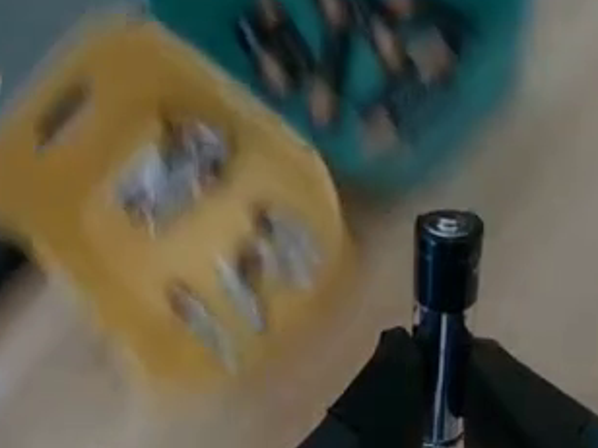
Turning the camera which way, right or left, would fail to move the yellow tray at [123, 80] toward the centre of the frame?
right

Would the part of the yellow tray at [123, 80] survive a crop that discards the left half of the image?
no

